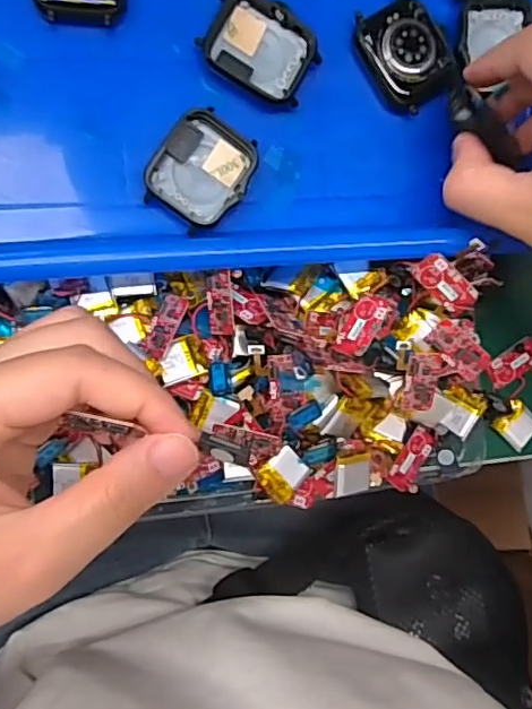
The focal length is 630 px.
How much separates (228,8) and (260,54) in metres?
0.02

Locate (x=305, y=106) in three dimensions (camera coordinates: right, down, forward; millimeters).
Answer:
(17, -108, 288)

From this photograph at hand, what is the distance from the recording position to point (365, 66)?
0.29m

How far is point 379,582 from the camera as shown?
39.8cm

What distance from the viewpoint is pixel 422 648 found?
38.1 cm

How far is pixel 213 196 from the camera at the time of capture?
275mm

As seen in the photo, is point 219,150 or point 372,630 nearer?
point 219,150

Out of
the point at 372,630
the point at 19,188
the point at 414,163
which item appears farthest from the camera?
the point at 372,630

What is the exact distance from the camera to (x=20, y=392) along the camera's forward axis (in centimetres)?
16.6

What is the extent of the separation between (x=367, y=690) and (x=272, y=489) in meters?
0.11

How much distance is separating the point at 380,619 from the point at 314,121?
29.6 centimetres

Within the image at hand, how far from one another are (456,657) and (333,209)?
0.942ft

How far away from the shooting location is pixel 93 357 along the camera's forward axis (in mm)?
174

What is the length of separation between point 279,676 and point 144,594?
153mm

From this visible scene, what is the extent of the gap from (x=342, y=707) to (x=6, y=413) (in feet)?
0.66

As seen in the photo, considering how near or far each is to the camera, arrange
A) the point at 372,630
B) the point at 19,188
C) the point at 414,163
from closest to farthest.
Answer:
1. the point at 19,188
2. the point at 414,163
3. the point at 372,630

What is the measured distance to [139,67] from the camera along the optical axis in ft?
0.91

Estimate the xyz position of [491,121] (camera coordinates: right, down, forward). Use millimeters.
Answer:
(102, -104, 294)

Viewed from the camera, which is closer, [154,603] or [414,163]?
[414,163]

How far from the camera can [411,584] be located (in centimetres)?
39.8

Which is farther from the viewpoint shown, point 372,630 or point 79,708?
point 372,630

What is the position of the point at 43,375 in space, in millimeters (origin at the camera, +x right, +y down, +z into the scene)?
(-59, 6, 169)

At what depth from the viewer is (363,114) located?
0.29 meters
